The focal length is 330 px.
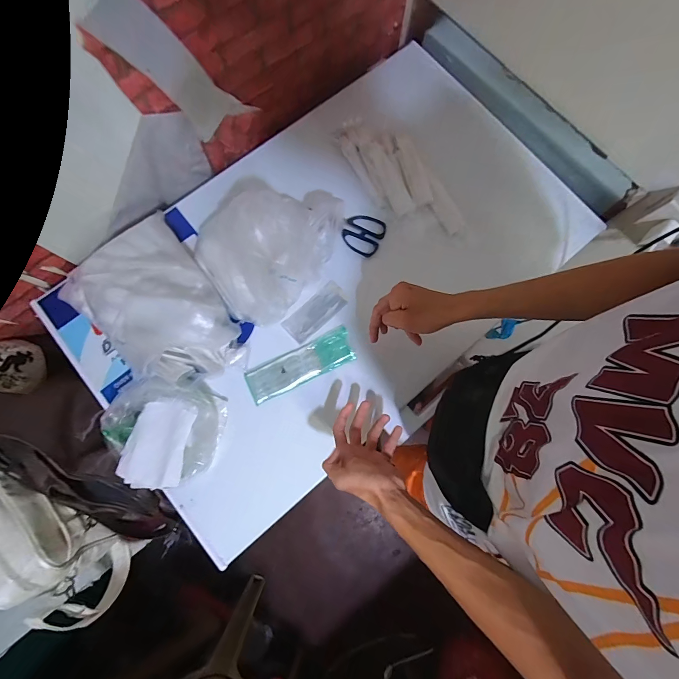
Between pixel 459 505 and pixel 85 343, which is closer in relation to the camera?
pixel 459 505

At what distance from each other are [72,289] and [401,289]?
52.2cm

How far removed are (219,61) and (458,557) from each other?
0.812 metres

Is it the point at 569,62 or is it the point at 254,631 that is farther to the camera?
the point at 254,631

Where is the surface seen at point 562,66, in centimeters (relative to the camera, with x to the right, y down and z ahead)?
(36.2, -44.4, 53.3)

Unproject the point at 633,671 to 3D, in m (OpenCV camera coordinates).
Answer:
(0.163, 0.184, 0.181)

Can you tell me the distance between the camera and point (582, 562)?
222 millimetres

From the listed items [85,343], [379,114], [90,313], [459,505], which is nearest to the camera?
[459,505]

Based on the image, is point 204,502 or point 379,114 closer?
point 204,502

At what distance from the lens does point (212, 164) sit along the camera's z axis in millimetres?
668

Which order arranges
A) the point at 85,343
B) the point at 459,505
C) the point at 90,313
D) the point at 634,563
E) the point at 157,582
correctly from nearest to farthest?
the point at 634,563 → the point at 459,505 → the point at 90,313 → the point at 85,343 → the point at 157,582

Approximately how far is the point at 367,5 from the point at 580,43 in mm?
420

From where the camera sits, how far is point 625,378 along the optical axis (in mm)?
242

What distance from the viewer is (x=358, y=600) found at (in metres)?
1.264

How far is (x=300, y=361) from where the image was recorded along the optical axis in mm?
584

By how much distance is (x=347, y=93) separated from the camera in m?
0.704

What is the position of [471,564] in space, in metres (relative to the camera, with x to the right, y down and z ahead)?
(0.149, 0.254, 0.370)

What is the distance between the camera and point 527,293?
0.426m

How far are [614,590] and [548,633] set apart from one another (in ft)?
0.548

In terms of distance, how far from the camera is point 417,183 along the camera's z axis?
637 mm

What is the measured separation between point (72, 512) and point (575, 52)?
1.087m

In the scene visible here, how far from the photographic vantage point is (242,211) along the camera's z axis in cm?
49.6

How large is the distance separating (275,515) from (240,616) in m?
0.851
